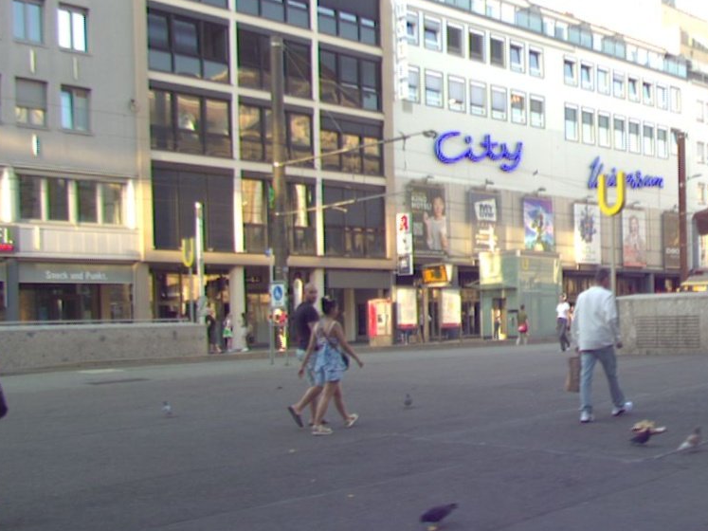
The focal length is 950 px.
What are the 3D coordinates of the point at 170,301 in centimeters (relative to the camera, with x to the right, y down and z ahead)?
(-927, 186, 5267)

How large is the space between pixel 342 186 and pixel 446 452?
40.3 m

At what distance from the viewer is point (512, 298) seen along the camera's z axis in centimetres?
4803

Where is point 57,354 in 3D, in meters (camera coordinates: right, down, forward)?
(-9.31, 2.85, 33.20)

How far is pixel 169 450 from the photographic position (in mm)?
10945

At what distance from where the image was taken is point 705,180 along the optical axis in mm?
69991

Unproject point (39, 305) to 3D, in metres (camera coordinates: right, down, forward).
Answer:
(-14.67, 2.02, 49.73)

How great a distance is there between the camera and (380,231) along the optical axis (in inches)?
1993

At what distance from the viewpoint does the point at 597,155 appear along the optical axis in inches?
2445

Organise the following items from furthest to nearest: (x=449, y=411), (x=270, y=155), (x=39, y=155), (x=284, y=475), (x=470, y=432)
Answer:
1. (x=270, y=155)
2. (x=39, y=155)
3. (x=449, y=411)
4. (x=470, y=432)
5. (x=284, y=475)

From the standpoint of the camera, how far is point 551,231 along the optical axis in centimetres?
5838

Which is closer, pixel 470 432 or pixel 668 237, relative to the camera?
pixel 470 432

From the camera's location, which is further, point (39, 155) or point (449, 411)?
point (39, 155)

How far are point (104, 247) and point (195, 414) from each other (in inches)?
1135

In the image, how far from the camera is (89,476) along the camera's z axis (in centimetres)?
948

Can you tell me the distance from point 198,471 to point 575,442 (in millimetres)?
3716

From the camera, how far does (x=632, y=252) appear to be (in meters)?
63.5

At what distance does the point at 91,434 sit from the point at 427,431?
4.26 metres

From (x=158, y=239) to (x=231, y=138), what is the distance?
5777mm

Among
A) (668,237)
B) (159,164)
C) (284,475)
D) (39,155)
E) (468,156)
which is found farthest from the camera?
(668,237)

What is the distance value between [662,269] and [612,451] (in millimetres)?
60146

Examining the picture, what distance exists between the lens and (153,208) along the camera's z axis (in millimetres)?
43335

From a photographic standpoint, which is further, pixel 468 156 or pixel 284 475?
pixel 468 156
